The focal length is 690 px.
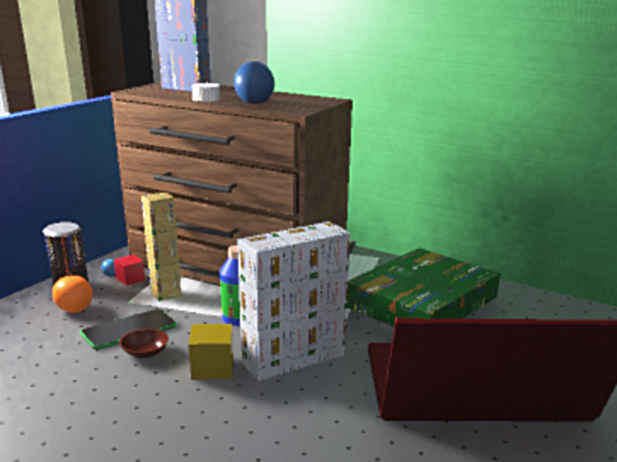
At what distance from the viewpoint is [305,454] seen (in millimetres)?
876

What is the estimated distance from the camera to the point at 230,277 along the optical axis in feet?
3.861

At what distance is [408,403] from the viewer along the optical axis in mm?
924

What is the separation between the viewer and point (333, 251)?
104.1 centimetres

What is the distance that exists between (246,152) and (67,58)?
159.6 cm

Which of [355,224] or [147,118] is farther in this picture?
[355,224]

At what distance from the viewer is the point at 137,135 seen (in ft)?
4.358

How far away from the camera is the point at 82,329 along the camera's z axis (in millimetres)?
1170

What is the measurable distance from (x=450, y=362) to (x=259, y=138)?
53.0 cm

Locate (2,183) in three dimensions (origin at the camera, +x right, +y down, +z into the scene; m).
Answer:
(-0.643, -0.096, 1.485)

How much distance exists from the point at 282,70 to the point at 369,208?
0.423 metres

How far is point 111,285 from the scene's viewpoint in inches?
53.58

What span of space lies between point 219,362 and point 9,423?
30.5cm

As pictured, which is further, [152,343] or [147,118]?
[147,118]

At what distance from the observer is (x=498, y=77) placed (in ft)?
5.238

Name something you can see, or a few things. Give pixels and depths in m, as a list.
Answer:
- ball [254, 82]: 1.216 m
- bowl [144, 343]: 1.136 m
- box [294, 297]: 1.028 m

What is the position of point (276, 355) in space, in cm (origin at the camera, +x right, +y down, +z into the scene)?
(-4.8, 19.0, 104.4)
